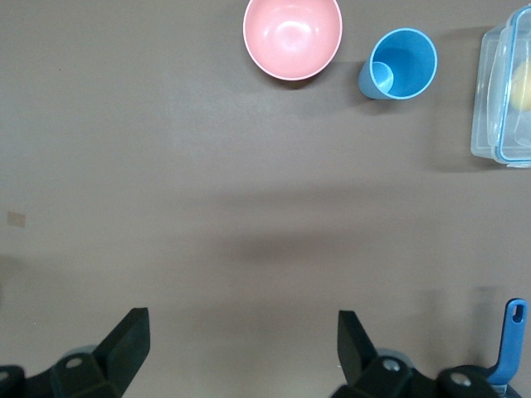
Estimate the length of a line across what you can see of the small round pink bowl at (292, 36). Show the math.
True span ≈ 13.2 cm
Opposite edges: (244, 40), (340, 40)
Apparent span = 340 - 244 = 96 px
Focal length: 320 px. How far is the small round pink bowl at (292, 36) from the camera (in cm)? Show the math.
Depth = focal length * true span / apparent span = 320 * 13.2 / 96 = 44.0 cm
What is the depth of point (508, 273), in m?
0.547
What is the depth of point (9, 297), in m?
0.562
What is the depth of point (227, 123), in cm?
50.6
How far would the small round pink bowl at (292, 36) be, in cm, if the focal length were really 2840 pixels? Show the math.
Depth = focal length * true span / apparent span = 2840 * 13.2 / 96 = 390.5 cm
